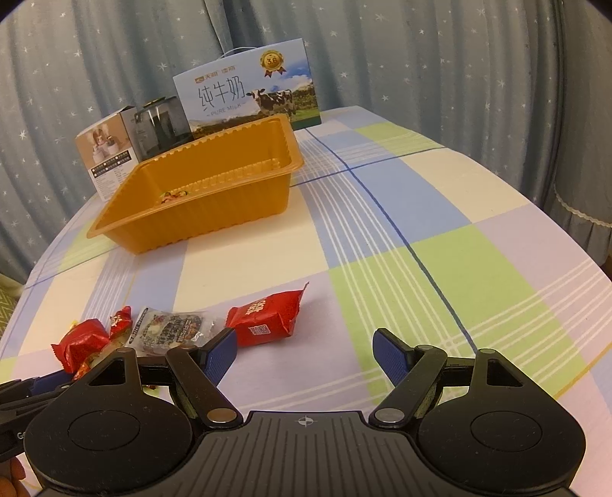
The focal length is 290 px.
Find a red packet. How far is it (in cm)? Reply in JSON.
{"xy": [266, 320], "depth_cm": 17.6}
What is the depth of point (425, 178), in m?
0.319
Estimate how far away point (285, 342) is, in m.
0.194
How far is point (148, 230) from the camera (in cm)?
29.4
